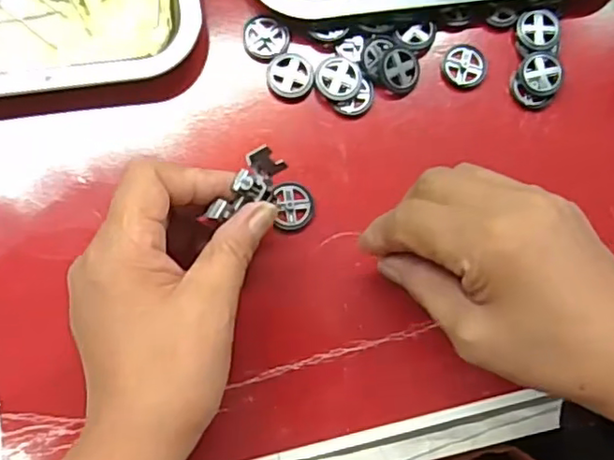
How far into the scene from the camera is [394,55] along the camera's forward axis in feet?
1.198

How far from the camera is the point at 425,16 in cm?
37.2

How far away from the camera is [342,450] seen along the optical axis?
33.9 cm

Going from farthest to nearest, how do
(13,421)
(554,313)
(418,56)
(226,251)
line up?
(418,56), (13,421), (226,251), (554,313)

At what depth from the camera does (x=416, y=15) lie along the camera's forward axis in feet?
1.219

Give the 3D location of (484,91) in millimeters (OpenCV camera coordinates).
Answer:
(109, -86, 374)

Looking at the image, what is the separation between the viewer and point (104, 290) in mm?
264

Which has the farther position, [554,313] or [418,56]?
[418,56]

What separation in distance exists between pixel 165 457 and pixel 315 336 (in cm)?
11.8

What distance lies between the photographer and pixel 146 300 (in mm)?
262

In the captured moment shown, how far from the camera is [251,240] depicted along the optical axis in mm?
301

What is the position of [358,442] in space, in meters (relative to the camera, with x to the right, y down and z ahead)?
(0.029, 0.117, 0.340)

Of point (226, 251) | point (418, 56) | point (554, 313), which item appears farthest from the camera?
point (418, 56)

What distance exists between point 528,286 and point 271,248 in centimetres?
16.2

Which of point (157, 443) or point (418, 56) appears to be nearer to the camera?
point (157, 443)

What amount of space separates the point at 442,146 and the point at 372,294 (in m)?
0.100

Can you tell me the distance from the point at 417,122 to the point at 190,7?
14.7 cm

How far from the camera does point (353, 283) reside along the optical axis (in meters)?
0.356

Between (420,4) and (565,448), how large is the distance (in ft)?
1.017

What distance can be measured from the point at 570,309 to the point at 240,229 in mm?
153

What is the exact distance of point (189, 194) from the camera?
294mm

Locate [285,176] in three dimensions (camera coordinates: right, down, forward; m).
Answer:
(-0.012, -0.031, 0.361)

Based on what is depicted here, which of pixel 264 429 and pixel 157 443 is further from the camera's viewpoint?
pixel 264 429
